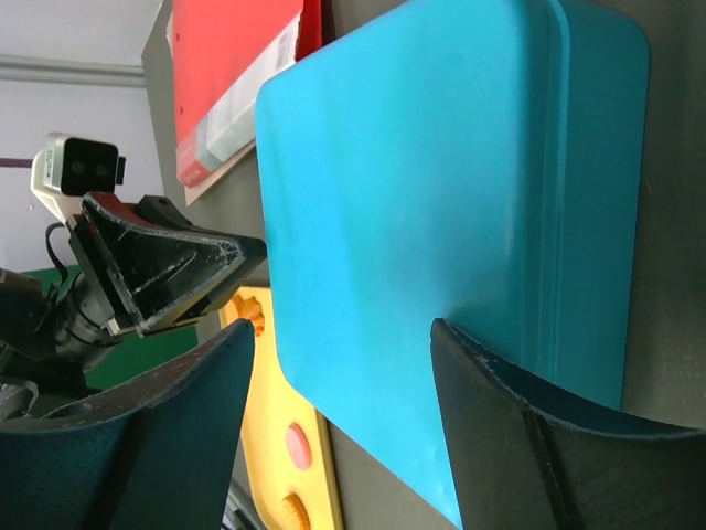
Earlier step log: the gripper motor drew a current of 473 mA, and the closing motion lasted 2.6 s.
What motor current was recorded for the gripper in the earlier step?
473 mA
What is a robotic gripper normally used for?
A robotic gripper is normally used for grasping, holding and moving objects.
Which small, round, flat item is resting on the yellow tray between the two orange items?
A pinkish-red disc
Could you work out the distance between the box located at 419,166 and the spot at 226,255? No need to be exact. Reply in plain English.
I get 154 millimeters.
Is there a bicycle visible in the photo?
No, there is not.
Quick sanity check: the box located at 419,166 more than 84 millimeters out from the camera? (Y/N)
Y
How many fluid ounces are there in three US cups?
There are 24 US fluid ounces in three US cups.
